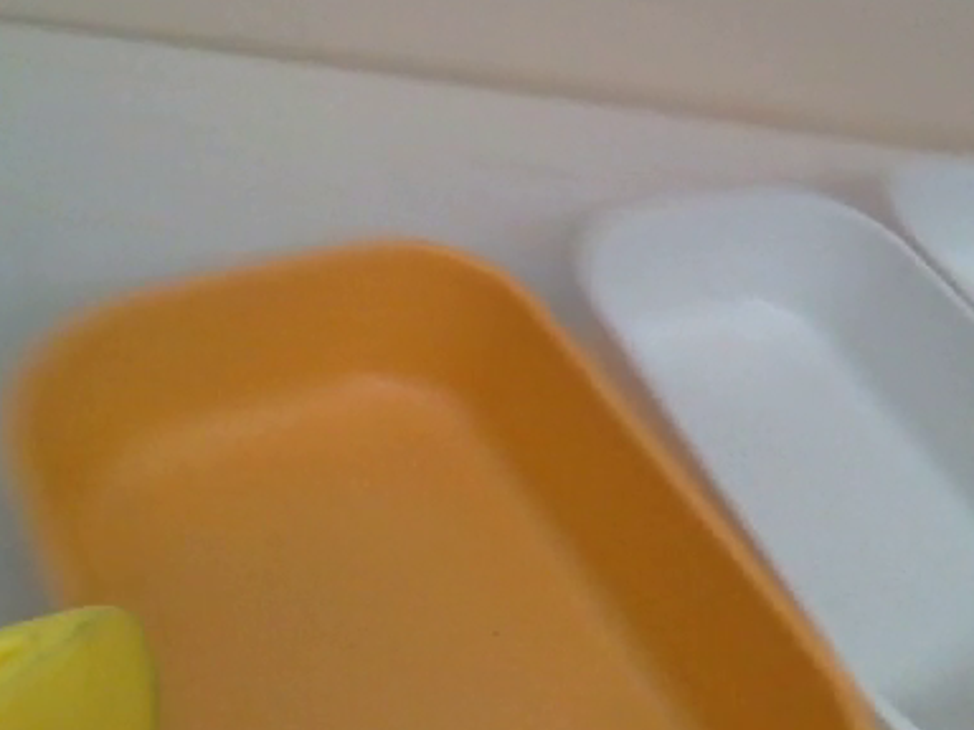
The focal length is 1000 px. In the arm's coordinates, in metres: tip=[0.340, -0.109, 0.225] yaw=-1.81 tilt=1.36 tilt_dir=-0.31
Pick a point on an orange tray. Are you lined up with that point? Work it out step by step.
Orange tray: pixel (470, 652)
Spot straight below the gripper: below the image
Error right in the image ≈ 0.006 m
Error up in the image ≈ 0.117 m
Image right, in the arm's axes = (cos(yaw), sin(yaw)) = (cos(-1.81), sin(-1.81)) = (-0.237, -0.972)
Image up, in the arm's axes = (-sin(yaw), cos(yaw)) = (0.972, -0.237)
Move = error right × image right + error up × image up = 0.006 × (-0.237, -0.972) + 0.117 × (0.972, -0.237) = (0.112, -0.034) m
New position = tip + move = (0.340, -0.109) + (0.112, -0.034) = (0.452, -0.143) m
Distance to move = √(0.112² + (-0.034)²) = 0.117 m
Lined up (within 0.02 m)? 0.117 ≥ 0.02, so no
